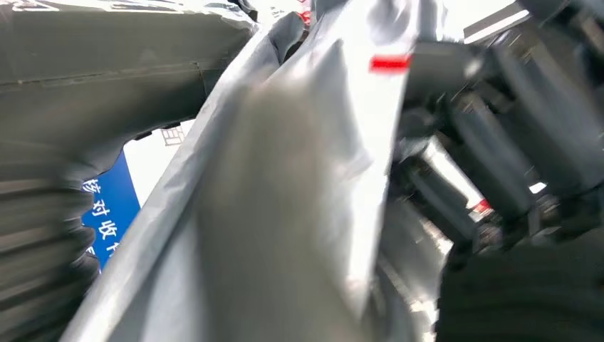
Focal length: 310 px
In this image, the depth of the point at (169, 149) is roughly 32.3 cm.
